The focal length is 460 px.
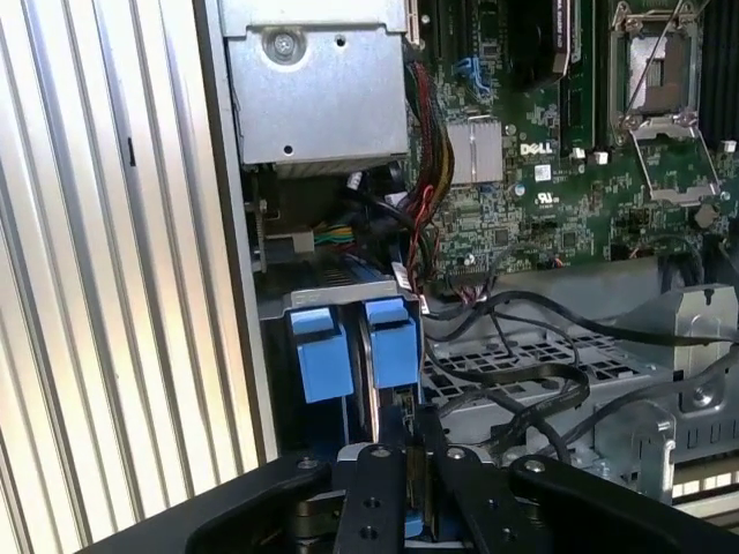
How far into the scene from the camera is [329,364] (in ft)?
0.637

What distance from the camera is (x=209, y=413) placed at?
0.355 metres

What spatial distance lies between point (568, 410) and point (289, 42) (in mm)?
259

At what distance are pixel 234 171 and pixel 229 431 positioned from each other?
0.858ft

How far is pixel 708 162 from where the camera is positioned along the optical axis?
0.352m

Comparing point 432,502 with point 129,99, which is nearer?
point 432,502

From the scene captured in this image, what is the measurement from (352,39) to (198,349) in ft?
0.853

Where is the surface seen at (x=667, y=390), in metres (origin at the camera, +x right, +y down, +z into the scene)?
(0.170, 0.061, 0.256)

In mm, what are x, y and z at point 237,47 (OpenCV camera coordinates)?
(-45, -81, 156)

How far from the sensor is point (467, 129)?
0.320 meters

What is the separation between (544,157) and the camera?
1.120 feet

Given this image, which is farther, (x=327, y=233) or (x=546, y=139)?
(x=546, y=139)

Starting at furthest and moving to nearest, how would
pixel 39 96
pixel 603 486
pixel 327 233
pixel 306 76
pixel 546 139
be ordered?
1. pixel 546 139
2. pixel 39 96
3. pixel 327 233
4. pixel 306 76
5. pixel 603 486

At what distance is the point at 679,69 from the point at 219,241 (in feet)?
1.231

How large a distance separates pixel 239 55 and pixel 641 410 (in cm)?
26.2

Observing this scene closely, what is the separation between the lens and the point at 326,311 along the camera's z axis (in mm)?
188

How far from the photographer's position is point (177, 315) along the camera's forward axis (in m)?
0.338

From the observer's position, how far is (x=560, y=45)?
26.0cm

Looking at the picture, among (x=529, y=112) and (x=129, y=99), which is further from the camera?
(x=529, y=112)

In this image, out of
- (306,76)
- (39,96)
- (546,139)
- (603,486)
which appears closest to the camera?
(603,486)

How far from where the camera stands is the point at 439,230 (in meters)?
0.332

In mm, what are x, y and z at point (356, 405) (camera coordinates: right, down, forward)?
(-6, 62, 232)

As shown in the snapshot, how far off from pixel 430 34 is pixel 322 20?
0.174 metres
